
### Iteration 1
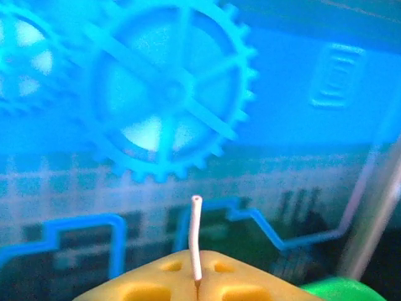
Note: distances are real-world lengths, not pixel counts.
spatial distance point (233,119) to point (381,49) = 33.8 centimetres
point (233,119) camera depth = 53.5 centimetres

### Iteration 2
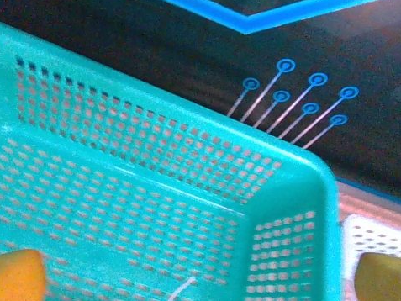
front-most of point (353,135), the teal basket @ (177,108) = the teal basket @ (177,108)
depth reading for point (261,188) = 33.4 centimetres
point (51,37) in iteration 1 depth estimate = 36.3 centimetres
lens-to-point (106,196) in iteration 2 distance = 32.5 centimetres
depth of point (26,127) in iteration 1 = 39.0 centimetres
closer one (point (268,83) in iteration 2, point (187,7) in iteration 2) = point (187,7) in iteration 2
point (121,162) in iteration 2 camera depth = 34.2 centimetres
